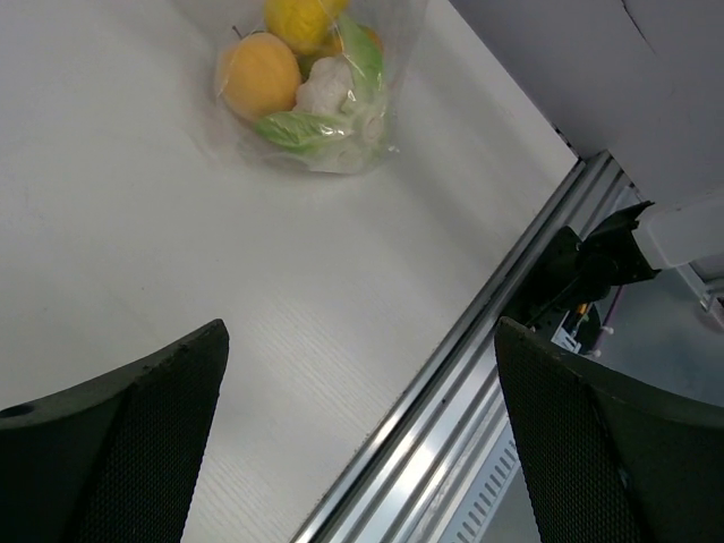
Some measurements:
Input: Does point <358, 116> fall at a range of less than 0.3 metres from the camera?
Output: no
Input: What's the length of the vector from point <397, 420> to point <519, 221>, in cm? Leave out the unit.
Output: 31.3
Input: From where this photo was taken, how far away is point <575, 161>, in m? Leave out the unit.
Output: 0.678
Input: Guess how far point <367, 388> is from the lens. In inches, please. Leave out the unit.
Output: 16.6
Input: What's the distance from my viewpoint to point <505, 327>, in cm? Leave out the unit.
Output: 14.0
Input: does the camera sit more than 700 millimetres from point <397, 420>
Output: no
